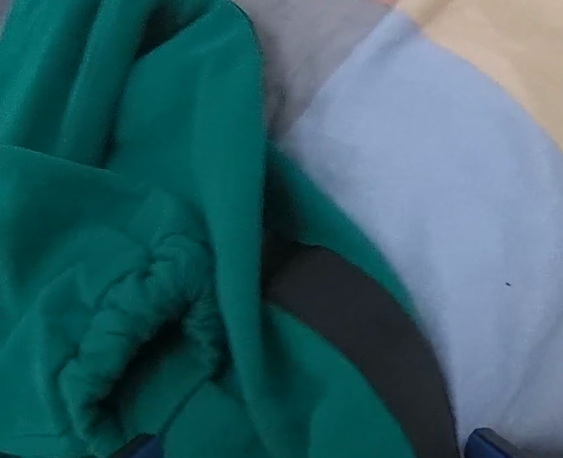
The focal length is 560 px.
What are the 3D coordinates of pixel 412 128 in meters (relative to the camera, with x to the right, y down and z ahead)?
(0.053, -0.042, 0.221)

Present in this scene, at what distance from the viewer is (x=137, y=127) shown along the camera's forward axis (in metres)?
0.311

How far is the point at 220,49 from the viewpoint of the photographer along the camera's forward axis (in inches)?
11.37

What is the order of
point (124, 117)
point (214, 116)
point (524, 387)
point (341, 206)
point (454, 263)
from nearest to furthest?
point (524, 387), point (454, 263), point (341, 206), point (214, 116), point (124, 117)

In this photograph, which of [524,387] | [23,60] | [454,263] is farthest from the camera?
[23,60]

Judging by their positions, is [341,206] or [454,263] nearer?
[454,263]

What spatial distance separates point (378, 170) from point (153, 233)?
10.9cm

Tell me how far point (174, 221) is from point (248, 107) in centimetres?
6.3

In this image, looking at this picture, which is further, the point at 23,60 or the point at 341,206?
the point at 23,60

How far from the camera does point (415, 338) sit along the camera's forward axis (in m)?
0.174

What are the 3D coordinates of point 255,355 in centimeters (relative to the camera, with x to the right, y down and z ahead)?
(-0.9, 4.2, 18.4)

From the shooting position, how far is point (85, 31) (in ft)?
1.165

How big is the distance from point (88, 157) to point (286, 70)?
0.127 metres

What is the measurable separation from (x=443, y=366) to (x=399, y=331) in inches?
0.73

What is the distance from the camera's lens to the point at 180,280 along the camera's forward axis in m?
0.235

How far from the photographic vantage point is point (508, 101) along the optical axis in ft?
0.642

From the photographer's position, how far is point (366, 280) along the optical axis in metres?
0.195

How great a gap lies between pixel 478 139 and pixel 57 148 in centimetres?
25.0

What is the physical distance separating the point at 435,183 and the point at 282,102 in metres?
0.111

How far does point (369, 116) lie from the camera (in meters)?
0.239

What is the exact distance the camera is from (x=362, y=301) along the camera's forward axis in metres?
0.189

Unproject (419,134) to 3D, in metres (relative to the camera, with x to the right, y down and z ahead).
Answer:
(0.055, -0.039, 0.217)

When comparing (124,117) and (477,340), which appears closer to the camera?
(477,340)
